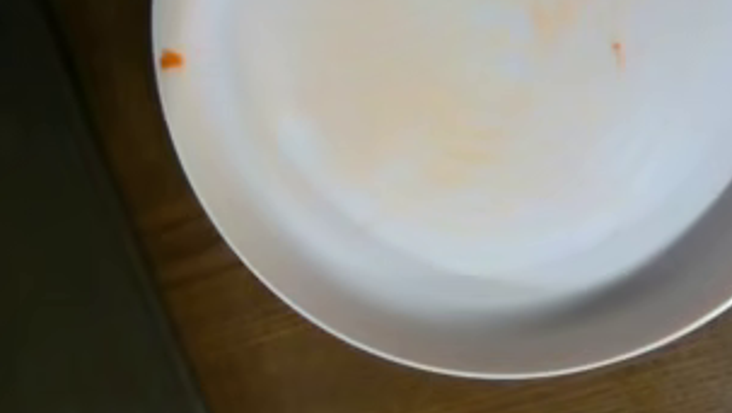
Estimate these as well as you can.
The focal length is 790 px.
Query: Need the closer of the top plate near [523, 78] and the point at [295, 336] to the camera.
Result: Closer: the top plate near [523, 78]
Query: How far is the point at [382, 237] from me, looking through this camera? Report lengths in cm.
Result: 24.1 centimeters.
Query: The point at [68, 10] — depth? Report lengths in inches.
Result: 10.3 inches, roughly.
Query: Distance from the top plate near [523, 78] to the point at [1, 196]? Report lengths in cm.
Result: ~18.5 centimeters
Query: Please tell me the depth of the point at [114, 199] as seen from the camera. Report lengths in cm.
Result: Roughly 26.8 centimeters.
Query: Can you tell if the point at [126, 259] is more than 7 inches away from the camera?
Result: yes
